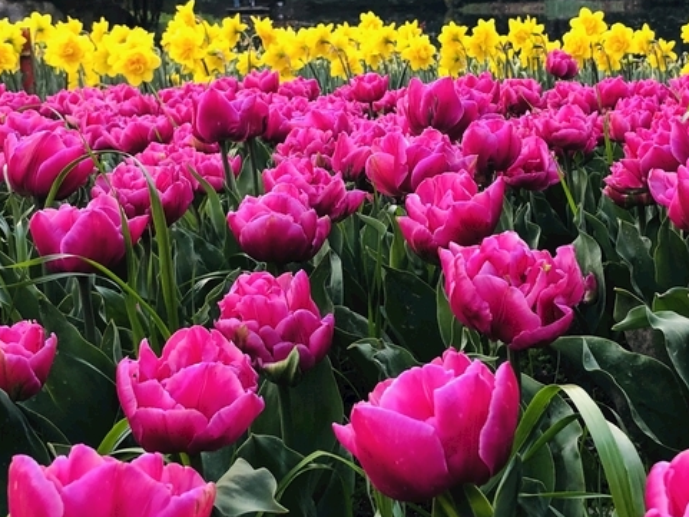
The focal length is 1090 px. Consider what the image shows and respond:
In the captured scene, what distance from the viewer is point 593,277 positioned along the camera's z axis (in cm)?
125

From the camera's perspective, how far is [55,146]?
58.3 inches

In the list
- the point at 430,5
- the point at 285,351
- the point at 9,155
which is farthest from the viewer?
the point at 430,5

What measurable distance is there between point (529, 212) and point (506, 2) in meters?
27.4

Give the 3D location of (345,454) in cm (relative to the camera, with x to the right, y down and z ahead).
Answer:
(0, 18, 102)

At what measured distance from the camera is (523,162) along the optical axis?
1.55 meters

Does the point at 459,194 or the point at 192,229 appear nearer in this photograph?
the point at 459,194

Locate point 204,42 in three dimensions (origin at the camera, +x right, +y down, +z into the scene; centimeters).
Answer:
(-57, -88, 444)

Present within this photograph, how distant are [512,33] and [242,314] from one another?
3.40 m

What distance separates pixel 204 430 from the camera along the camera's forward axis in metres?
0.76

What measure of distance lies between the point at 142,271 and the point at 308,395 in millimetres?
505

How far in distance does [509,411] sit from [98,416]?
58cm

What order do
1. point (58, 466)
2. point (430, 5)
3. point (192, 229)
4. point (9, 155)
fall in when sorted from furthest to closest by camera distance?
point (430, 5) > point (192, 229) > point (9, 155) > point (58, 466)

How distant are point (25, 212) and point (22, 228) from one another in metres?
0.19

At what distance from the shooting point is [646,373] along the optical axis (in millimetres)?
1118

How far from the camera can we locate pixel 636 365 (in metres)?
1.12

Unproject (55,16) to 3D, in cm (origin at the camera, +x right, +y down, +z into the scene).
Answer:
(-431, -362, 1631)

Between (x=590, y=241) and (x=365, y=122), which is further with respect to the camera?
(x=365, y=122)

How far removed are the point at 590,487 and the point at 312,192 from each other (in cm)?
50

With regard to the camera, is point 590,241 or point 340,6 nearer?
point 590,241

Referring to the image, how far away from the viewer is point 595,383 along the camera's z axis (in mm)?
1345

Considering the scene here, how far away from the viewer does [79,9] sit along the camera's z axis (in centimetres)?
1711

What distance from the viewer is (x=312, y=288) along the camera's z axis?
131cm
